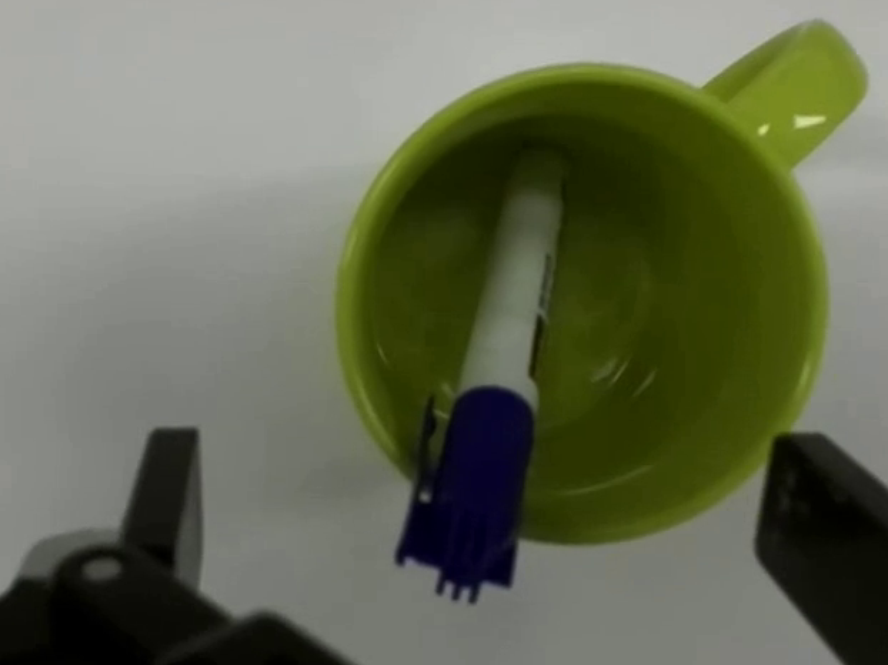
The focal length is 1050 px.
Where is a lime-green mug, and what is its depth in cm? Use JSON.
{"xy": [681, 351], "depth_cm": 24.4}
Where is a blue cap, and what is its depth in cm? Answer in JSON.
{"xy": [460, 537], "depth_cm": 17.2}
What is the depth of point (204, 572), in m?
0.293
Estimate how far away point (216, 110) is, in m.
0.281
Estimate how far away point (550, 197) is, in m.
0.244
